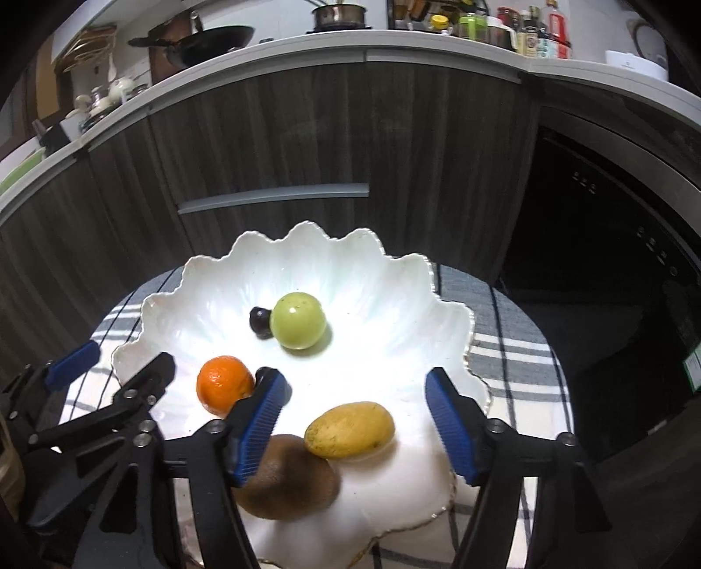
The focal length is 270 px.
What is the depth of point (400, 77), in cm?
42.0
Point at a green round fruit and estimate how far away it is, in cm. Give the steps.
Position in the image: (298, 321)
Endpoints: (286, 294), (308, 348)
Apparent span = √((308 − 286)² + (348 − 294)²) = 58 px
Actual span ≈ 4.8 cm
Depth = focal length × actual span / apparent span = 270 × 4.8 / 58 = 22.3 cm
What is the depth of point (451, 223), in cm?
68.1
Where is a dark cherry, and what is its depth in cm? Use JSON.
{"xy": [260, 322], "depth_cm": 23.3}
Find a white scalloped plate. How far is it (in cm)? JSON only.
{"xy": [394, 315], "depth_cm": 22.7}
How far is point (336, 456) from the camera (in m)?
0.130
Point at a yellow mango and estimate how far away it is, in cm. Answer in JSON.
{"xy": [349, 430], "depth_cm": 13.4}
